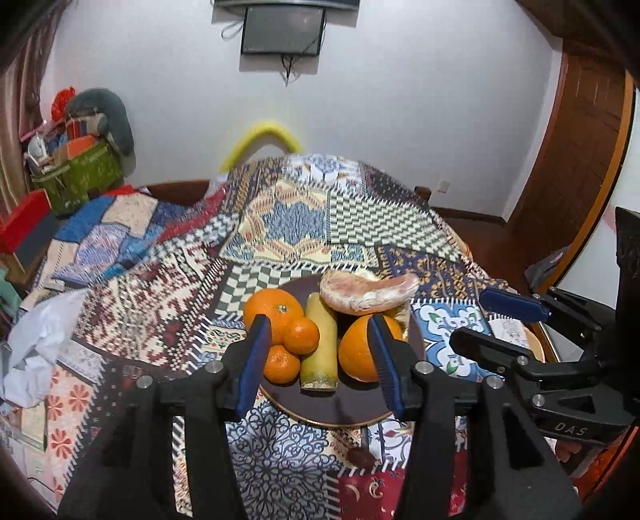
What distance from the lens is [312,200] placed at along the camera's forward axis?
50.2cm

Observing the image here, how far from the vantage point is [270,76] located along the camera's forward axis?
100.2cm

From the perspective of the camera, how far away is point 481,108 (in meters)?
1.163

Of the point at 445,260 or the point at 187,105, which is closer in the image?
the point at 445,260

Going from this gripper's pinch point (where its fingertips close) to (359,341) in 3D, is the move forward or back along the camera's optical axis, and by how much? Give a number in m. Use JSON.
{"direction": "forward", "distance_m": 0.067}

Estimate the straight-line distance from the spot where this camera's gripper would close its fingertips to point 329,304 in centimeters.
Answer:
11.4

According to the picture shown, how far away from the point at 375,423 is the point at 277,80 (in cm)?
138.8

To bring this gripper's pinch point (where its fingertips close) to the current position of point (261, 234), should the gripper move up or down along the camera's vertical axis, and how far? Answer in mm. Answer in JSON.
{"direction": "up", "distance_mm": 76}

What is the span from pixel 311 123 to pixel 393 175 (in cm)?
63.8

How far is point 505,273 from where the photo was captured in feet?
4.540

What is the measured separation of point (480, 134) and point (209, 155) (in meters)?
1.800

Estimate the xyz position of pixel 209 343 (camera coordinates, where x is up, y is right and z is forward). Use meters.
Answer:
(-0.088, -0.114, 0.222)

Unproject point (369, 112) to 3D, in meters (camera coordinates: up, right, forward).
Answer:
(0.824, 0.276, 1.204)

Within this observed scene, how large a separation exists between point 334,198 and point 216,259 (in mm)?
290

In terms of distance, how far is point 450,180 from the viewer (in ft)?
5.159

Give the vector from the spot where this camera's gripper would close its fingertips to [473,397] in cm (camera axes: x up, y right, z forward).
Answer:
(-1.2, 5.1, -6.9)

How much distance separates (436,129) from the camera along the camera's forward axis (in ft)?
4.225

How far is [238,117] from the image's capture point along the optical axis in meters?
1.129

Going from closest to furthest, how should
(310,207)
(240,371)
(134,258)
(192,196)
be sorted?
(240,371)
(310,207)
(134,258)
(192,196)

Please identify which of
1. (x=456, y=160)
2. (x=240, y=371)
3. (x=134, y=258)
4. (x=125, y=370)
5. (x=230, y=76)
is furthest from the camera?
(x=456, y=160)

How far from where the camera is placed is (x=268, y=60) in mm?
933

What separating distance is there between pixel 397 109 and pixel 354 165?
2.965 feet

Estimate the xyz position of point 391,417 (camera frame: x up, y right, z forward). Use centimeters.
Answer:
(-15.6, 6.9, 19.8)

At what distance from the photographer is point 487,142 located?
1.344 m

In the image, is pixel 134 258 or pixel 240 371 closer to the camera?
pixel 240 371

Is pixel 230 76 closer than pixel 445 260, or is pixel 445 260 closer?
pixel 445 260

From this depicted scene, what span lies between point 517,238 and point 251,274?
222.7 cm
